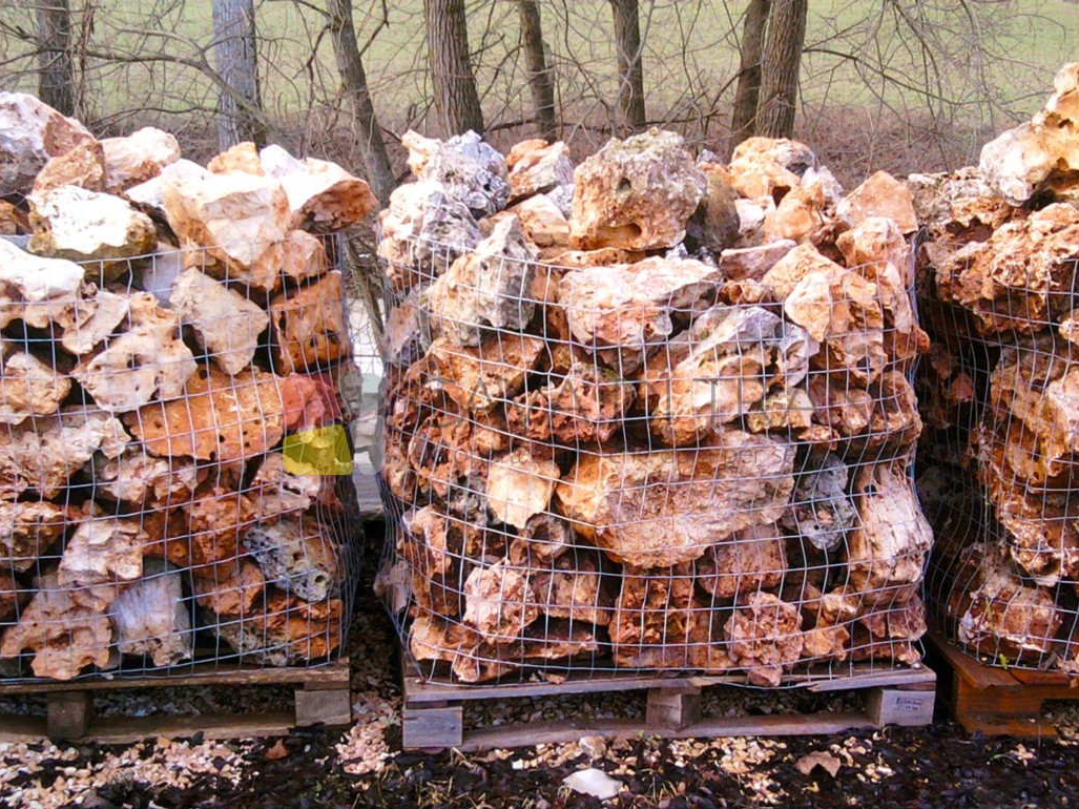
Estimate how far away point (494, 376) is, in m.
3.139
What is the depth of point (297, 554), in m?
3.379
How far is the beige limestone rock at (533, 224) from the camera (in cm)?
354.1
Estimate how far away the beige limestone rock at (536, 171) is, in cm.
383.6
